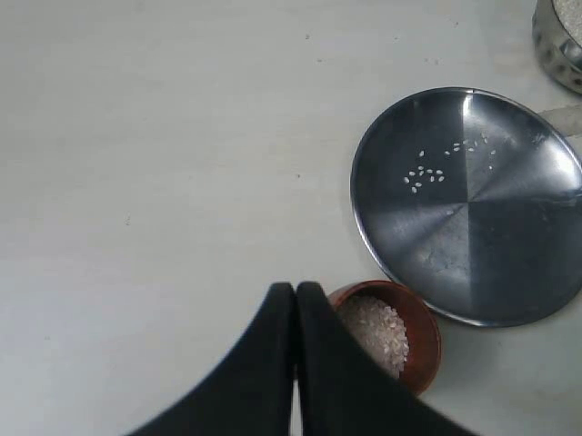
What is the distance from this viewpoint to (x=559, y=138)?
38.7 centimetres

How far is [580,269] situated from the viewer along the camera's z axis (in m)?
0.352

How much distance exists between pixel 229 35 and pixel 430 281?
0.277m

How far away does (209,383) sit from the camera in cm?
7.2

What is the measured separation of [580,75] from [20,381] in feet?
1.572

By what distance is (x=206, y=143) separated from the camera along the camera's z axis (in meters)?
0.371

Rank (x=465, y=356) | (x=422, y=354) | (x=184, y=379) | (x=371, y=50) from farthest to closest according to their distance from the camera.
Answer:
(x=371, y=50) → (x=465, y=356) → (x=184, y=379) → (x=422, y=354)

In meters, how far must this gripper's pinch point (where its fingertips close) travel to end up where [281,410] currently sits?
0.055

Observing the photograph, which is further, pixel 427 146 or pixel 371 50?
pixel 371 50

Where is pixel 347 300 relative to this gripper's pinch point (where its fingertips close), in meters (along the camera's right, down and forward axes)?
(0.037, 0.037, 0.181)

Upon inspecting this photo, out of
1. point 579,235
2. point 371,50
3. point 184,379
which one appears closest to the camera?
point 184,379

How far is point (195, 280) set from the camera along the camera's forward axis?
0.329 metres

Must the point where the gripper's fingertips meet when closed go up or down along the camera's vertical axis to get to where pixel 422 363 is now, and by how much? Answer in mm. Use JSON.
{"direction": "down", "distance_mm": 70}

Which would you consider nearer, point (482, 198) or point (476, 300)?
point (476, 300)

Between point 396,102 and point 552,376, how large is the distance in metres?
0.250

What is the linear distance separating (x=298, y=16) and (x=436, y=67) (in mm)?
140

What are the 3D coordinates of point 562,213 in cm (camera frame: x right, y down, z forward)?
(22.4, 1.3, 37.1)

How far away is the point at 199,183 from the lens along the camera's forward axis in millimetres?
357

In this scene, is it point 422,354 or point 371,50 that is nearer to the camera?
point 422,354

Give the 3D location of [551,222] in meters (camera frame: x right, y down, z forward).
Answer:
(0.213, 0.020, 0.368)

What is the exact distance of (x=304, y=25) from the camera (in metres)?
0.426

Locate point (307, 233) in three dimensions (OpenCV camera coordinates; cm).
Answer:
(1.4, 2.8, 35.1)

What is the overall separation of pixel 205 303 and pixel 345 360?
259mm

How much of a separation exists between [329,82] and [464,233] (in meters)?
0.175

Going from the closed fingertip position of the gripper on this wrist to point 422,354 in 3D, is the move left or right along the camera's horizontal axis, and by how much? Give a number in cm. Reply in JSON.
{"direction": "right", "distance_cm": 8.1}

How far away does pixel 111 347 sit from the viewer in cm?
30.6

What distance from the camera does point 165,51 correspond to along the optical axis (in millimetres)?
399
